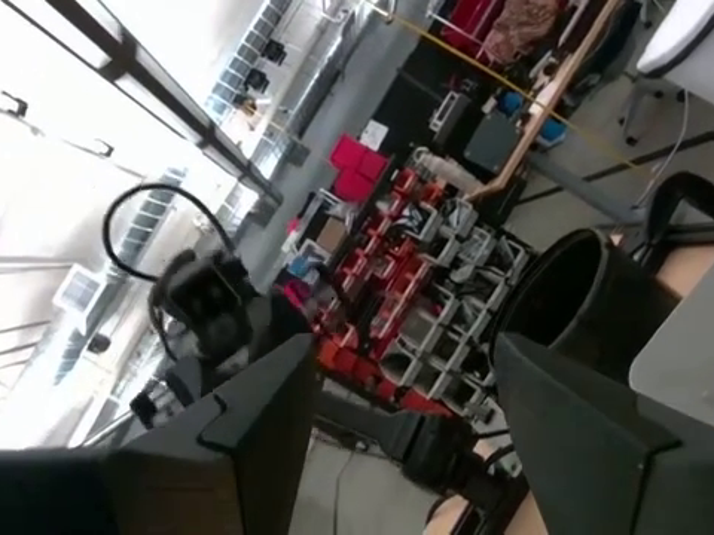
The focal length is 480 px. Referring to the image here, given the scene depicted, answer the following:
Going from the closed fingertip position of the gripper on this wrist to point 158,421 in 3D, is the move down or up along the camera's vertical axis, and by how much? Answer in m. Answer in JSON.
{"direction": "down", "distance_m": 0.097}

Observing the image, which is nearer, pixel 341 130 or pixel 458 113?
pixel 458 113

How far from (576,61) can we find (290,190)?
295.9cm

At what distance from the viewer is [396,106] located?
4.438 m

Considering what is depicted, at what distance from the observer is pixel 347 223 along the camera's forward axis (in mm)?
2251

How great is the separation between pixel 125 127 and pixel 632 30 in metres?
3.411

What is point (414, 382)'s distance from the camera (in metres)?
2.206

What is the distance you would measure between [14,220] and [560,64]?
3.326m

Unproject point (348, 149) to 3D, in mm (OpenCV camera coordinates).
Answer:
(-38, -559, 2279)

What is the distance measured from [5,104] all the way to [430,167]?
2.277m

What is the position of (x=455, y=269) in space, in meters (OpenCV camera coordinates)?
(0.458, 0.011, 2.224)

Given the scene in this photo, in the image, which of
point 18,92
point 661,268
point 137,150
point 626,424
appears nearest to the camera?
point 626,424

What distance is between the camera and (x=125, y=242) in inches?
154.83

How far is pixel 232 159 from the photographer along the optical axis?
143.45 inches

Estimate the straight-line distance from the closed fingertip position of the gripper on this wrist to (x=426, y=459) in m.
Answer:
0.492

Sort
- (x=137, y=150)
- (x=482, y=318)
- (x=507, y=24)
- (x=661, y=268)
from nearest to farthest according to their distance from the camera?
(x=661, y=268), (x=482, y=318), (x=507, y=24), (x=137, y=150)

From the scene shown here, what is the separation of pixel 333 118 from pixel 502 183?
274.8cm

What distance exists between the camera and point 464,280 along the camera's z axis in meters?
2.215

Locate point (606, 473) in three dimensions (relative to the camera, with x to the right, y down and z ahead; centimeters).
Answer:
(3.4, 2.8, 6.5)

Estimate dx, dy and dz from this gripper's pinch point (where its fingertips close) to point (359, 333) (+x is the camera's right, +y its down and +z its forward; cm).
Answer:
(0.0, 29.4, 216.4)

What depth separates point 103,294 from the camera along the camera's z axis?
151.45 inches

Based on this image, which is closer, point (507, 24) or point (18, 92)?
point (18, 92)

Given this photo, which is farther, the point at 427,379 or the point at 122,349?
the point at 122,349

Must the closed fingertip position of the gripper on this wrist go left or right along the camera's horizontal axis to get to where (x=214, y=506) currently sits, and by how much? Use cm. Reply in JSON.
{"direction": "left", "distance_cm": 2.6}

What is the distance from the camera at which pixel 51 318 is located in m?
3.942

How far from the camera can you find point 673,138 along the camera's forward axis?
248.7 cm

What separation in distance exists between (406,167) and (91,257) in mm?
3007
